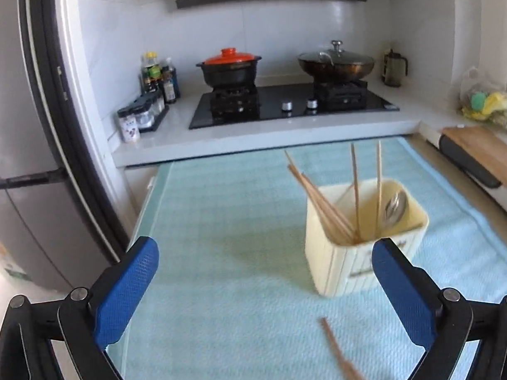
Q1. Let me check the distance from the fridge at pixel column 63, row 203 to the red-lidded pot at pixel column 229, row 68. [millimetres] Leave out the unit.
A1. 765

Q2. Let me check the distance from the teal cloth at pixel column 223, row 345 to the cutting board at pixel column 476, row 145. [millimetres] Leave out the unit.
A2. 777

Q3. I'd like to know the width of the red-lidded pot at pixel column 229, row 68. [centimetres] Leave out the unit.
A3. 19.7

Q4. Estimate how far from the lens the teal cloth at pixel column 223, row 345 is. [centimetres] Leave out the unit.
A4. 29.1

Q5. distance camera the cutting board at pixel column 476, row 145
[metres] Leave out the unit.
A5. 0.545

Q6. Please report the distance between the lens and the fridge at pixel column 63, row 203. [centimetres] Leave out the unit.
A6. 69.5

